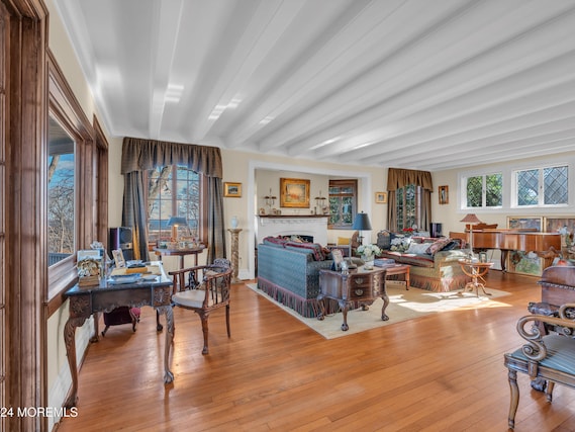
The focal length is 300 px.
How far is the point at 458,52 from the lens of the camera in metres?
2.44

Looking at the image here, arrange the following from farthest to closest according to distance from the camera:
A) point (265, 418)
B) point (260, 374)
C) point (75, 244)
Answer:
point (75, 244) → point (260, 374) → point (265, 418)

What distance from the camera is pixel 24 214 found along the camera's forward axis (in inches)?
61.0

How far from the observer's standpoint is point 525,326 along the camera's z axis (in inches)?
139

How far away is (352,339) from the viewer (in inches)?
122

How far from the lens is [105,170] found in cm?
441

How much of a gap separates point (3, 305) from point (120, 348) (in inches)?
69.4

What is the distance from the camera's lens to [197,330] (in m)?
3.41

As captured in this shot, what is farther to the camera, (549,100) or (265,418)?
(549,100)

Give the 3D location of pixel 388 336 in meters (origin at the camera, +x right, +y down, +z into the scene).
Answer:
(1.09, 1.29, 3.16)

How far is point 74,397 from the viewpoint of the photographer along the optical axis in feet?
6.89

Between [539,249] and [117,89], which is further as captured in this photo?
[539,249]

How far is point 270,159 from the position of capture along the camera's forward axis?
6428 mm

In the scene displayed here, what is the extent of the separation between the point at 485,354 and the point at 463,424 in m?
1.19

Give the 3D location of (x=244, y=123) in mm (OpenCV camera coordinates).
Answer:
(-675, -1446, 4718)

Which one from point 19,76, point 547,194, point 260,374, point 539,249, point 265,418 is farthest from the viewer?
point 547,194

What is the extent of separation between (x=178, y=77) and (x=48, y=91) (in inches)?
69.7

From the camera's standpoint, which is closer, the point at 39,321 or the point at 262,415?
the point at 39,321

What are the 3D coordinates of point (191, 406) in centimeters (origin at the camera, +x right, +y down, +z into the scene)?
(-65, 129, 205)

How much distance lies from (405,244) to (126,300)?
5.38 meters

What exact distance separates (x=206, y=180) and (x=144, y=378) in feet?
13.3

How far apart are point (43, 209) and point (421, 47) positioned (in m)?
2.85

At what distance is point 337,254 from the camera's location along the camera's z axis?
367 centimetres
